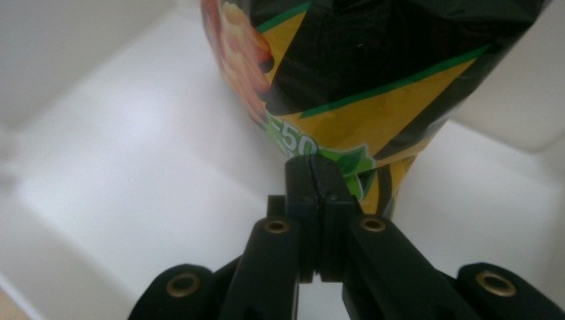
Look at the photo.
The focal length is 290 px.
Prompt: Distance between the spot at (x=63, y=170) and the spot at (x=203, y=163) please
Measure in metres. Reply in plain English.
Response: Measured point to point, the spot at (x=63, y=170) and the spot at (x=203, y=163) are 0.078 metres apart.

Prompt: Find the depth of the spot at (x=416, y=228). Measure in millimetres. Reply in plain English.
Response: From the lens, the spot at (x=416, y=228) is about 145 millimetres away.

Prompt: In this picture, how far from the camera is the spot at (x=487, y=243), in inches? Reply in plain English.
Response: The depth of the spot at (x=487, y=243) is 5.4 inches.

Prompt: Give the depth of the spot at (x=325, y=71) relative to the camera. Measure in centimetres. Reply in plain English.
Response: The camera is separated from the spot at (x=325, y=71) by 6.7 centimetres.

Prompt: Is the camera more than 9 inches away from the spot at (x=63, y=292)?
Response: no

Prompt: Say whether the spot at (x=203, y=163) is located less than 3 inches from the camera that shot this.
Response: no

